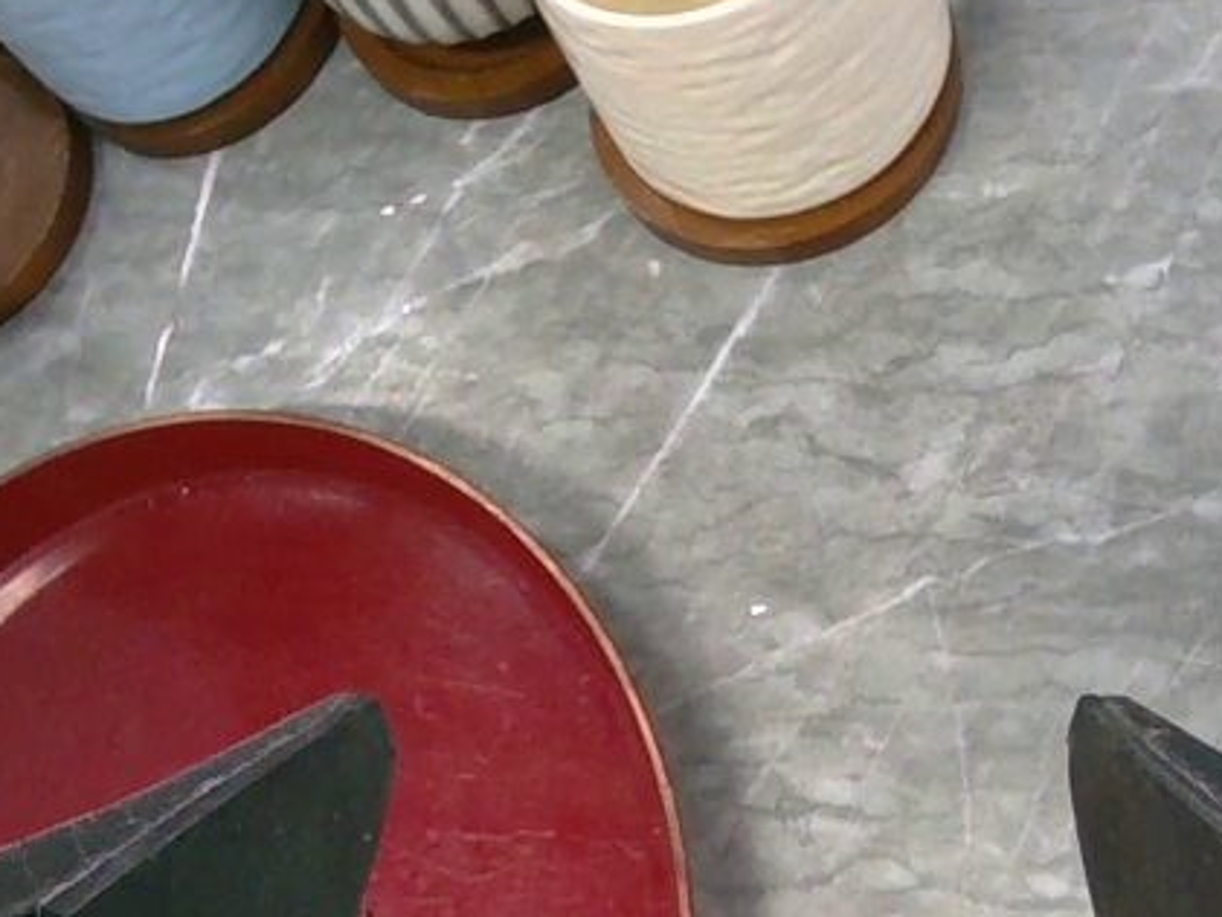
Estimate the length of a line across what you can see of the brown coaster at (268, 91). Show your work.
True span ≈ 8.0 cm
Edges: (129, 150), (335, 32)
Span in the image = √((335 − 129)² + (150 − 32)²) = 237 px
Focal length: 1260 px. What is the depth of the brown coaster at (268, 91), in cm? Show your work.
Depth = focal length × true span ÷ span in the image = 1260 × 8.0 ÷ 237 = 42.5 cm
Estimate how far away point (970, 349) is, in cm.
34.0
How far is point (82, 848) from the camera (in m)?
0.096
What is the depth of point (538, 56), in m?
0.380
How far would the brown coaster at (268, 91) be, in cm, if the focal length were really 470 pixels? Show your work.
Depth = focal length × true span ÷ span in the image = 470 × 8.0 ÷ 237 = 15.9 cm
